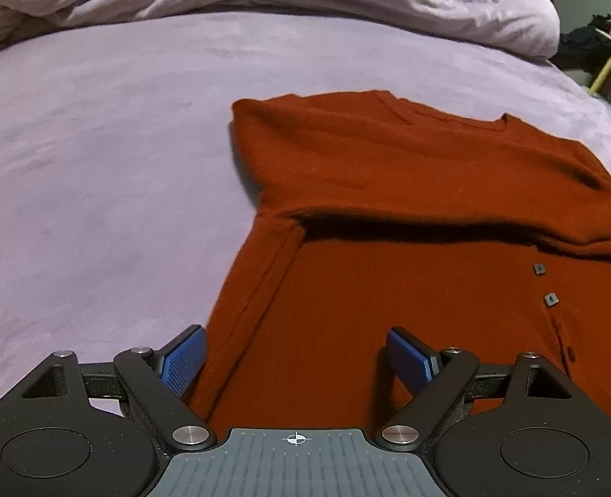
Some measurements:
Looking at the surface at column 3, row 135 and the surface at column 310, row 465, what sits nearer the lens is the surface at column 310, row 465.
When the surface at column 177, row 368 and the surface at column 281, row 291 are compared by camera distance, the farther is the surface at column 281, row 291.
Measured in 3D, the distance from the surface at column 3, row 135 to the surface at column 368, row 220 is 16.6 in.
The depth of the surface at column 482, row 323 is 7.3 in.
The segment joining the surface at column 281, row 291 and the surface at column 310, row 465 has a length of 5.4 in.
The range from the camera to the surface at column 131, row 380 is 3.1 in.
